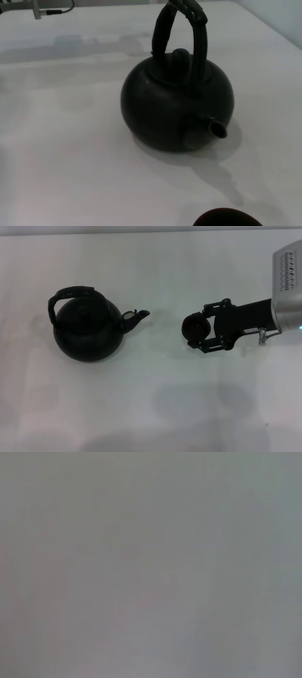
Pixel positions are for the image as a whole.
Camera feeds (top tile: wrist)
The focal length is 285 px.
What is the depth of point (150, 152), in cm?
32.5
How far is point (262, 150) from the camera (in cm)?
33.0
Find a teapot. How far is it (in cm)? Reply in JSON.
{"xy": [177, 106], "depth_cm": 27.2}
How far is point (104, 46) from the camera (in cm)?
52.9
